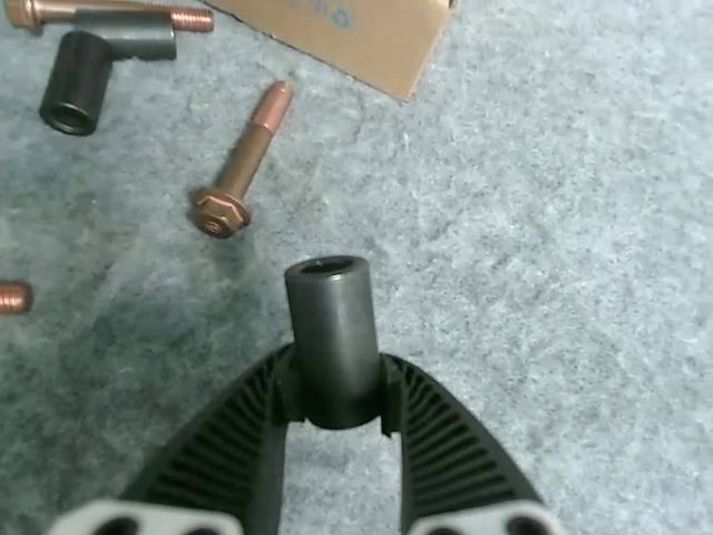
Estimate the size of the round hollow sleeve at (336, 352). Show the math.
Physical size ≈ 3.8 cm
Edge pixels: (324, 257), (347, 427)
Size in pixels = √((347 - 324)² + (427 - 257)²) = 172 px
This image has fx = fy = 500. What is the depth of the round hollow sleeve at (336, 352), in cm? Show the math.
Distance from the camera = focal length × physical size / size in pixels = 500 × 3.8 / 172 = 11.0 cm
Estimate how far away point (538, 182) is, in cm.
22.6
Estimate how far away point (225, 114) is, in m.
0.200
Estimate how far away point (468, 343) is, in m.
0.184
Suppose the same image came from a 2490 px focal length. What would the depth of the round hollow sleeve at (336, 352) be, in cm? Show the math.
Distance from the camera = focal length × physical size / size in pixels = 2490 × 3.8 / 172 = 55.0 cm
